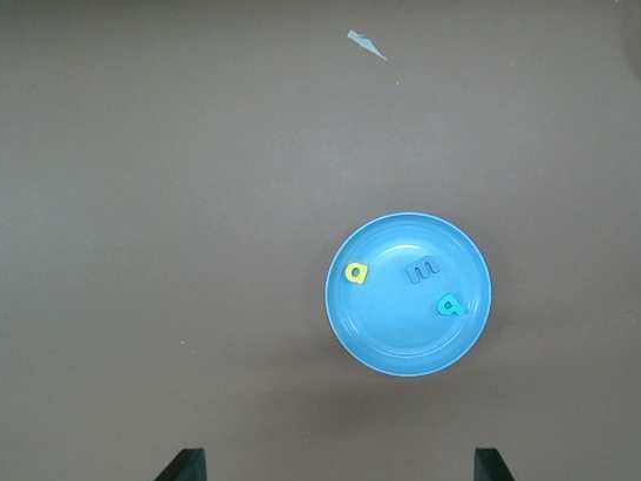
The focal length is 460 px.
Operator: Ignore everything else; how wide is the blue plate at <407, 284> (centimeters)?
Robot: 19.7 centimeters
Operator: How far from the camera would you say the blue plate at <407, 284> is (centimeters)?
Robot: 55.7 centimeters
